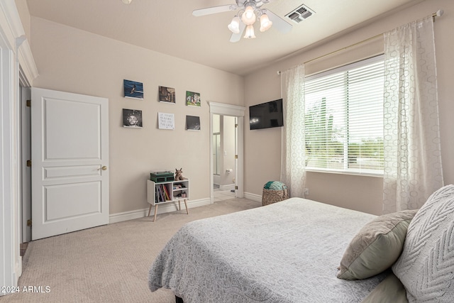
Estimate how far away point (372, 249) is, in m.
0.93
